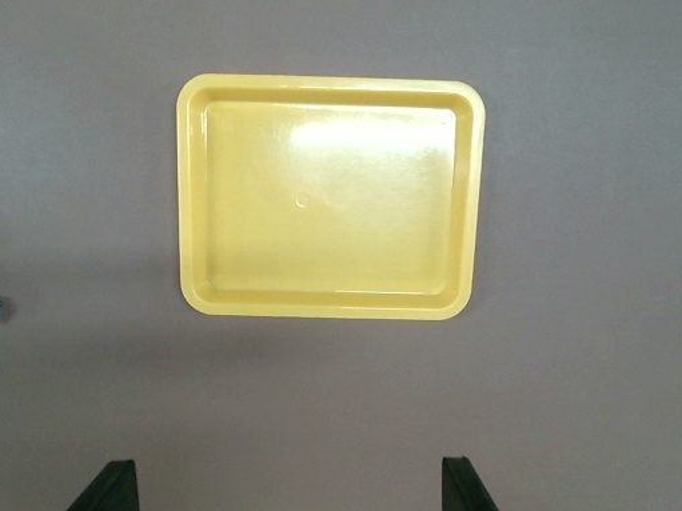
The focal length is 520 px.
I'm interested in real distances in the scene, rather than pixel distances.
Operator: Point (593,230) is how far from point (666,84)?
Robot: About 7.0 inches
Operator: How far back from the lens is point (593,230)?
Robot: About 24.2 inches
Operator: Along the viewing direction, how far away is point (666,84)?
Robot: About 23.4 inches
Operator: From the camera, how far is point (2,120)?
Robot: About 22.8 inches
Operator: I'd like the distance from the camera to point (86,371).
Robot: About 24.5 inches
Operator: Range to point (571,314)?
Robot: About 24.7 inches
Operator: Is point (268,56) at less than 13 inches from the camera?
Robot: No
